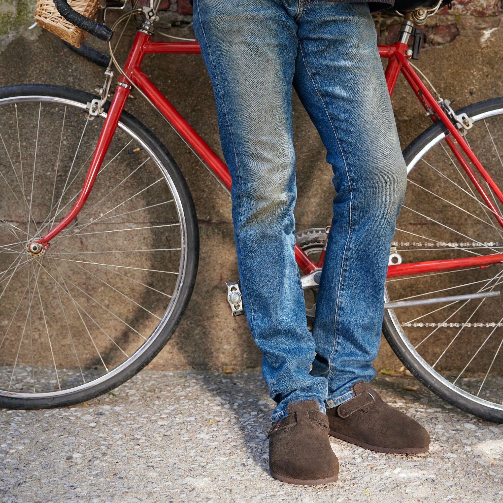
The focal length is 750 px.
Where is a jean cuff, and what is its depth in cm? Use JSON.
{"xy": [286, 406], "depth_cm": 135.1}
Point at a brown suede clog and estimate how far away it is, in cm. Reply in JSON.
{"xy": [376, 424], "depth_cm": 137.2}
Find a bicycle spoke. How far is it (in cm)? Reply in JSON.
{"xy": [33, 173], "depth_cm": 167.0}
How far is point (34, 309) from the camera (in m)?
1.727
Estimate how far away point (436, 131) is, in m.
1.513
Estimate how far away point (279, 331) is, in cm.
132.5
